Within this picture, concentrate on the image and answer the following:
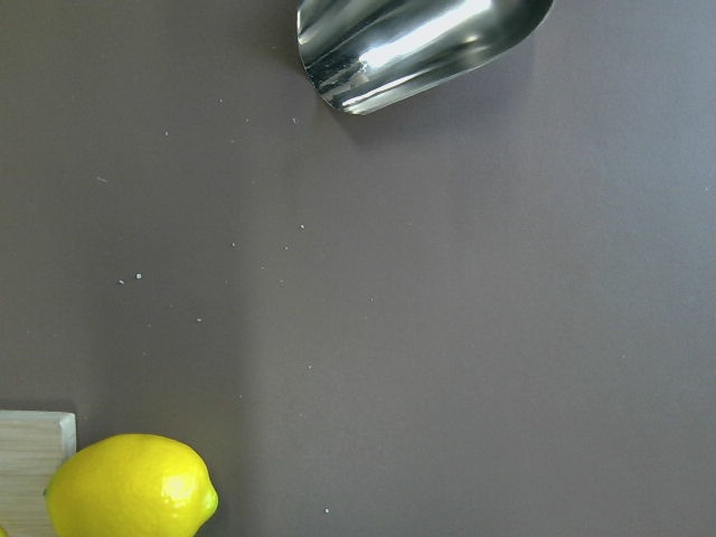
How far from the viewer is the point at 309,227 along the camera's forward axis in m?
0.317

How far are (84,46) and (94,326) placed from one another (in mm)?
167

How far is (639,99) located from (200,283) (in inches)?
11.60

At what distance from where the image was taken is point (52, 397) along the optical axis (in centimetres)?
31.8

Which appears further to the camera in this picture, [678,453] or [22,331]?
[678,453]

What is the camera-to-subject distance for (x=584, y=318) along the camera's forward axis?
330mm

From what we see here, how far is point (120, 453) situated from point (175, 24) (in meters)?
0.247

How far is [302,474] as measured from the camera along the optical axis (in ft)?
1.082

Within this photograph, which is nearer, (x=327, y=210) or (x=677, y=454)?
(x=327, y=210)

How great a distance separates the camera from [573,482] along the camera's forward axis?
34.0 cm

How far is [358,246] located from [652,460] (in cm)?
24.2

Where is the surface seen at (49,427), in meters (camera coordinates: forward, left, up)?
(0.308, 0.184, -0.097)

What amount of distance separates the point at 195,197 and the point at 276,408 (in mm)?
141

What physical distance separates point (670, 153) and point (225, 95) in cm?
27.8

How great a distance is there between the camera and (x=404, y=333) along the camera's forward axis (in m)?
0.326

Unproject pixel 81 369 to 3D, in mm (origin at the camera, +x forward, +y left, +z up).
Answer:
(318, 171, -64)

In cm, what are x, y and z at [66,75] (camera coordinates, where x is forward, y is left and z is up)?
(30.3, 17.2, 11.3)

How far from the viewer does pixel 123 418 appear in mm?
321

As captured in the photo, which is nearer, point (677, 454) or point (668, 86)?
point (668, 86)

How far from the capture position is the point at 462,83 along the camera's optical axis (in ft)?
1.031

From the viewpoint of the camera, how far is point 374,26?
0.912ft
